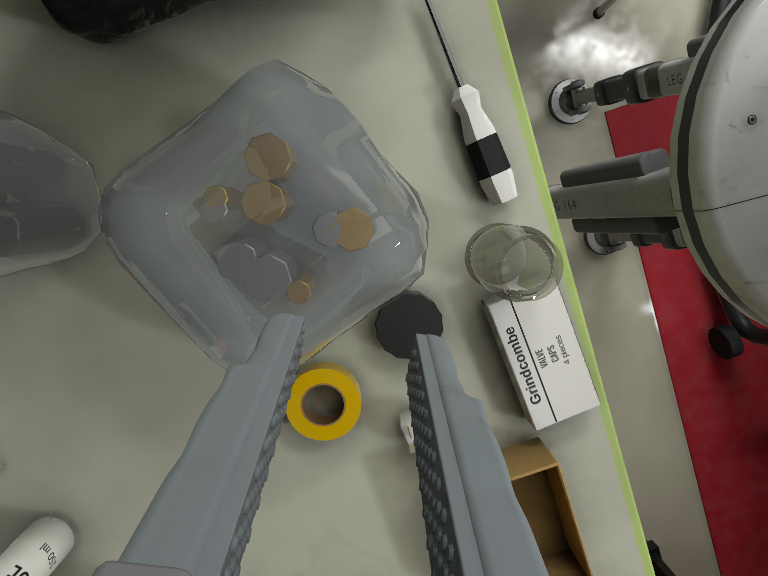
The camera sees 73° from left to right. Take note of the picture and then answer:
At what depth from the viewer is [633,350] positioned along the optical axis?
4.153 feet

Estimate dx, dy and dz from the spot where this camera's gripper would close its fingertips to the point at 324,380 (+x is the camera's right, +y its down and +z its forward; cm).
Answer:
(-4.1, 5.8, 26.5)

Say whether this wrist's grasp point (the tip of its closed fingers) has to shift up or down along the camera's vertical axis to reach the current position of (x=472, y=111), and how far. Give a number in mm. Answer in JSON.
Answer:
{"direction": "up", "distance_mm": 157}

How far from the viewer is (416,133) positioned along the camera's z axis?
1.384 ft

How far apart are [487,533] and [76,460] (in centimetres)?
47.7

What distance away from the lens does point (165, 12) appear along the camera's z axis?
1.210 feet

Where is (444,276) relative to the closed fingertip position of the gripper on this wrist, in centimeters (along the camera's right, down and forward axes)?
(6.1, -2.9, 27.5)

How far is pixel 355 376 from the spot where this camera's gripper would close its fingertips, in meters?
0.291

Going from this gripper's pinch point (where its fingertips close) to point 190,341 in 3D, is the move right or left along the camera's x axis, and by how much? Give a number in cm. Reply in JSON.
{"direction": "left", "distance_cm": 15.6}

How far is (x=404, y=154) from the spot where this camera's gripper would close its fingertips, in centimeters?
28.9

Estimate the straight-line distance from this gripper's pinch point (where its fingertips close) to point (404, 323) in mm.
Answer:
263

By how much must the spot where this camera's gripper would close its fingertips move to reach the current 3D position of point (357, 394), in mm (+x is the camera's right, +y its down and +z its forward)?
(-14, 70, 268)

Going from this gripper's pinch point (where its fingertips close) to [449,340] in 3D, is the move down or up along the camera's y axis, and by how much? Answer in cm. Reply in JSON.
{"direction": "down", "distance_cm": 2.6}

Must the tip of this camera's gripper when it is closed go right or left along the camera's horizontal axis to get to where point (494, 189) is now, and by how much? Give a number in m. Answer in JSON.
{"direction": "right", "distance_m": 0.097}

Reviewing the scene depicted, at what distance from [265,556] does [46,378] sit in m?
0.249

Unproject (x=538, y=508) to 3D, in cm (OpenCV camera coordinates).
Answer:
(14.3, 20.4, 47.7)

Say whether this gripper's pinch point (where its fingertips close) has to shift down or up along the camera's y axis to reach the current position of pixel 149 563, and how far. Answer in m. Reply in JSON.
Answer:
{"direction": "down", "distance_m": 0.018}

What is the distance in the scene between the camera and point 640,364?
1272 mm

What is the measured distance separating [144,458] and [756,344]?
1398 millimetres

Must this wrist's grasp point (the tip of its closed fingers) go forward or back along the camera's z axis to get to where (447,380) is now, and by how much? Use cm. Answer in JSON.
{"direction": "back", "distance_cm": 3.0}
